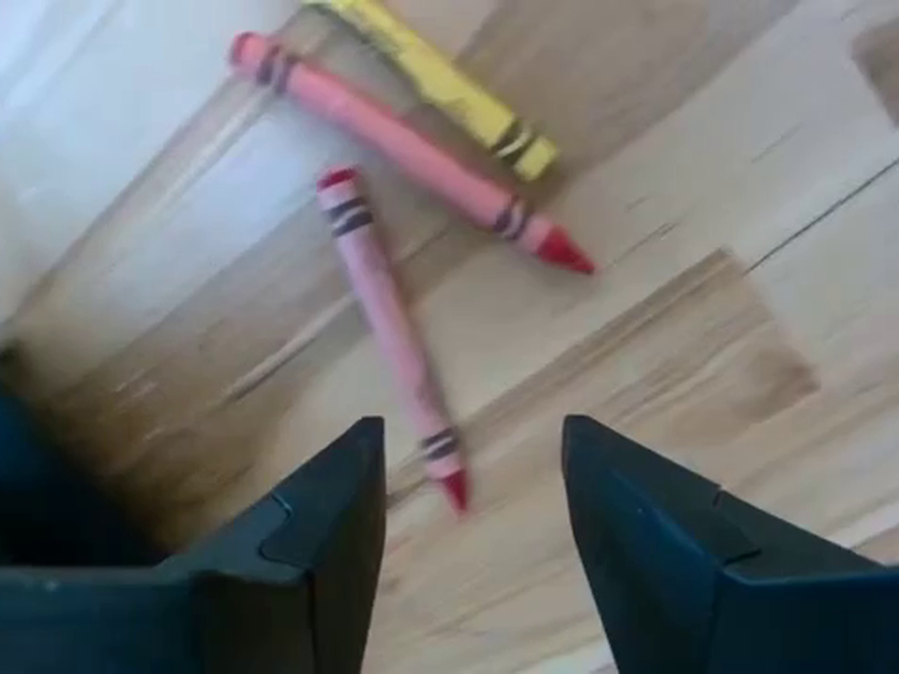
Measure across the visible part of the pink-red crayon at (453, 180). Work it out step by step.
Physical size ~ 9.6 cm
Edge pixels: (235, 39), (592, 269)
Size in the image = sqrt((592 - 235)**2 + (269 - 39)**2) = 425 px
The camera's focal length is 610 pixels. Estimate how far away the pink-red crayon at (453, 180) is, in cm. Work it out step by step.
Distance = focal length * physical size / size in the image = 610 * 9.6 / 425 = 13.8 cm
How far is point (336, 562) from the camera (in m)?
0.067
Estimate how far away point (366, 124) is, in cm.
13.7
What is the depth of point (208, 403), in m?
0.166
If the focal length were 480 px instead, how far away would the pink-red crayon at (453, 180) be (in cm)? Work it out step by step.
Distance = focal length * physical size / size in the image = 480 * 9.6 / 425 = 10.8 cm
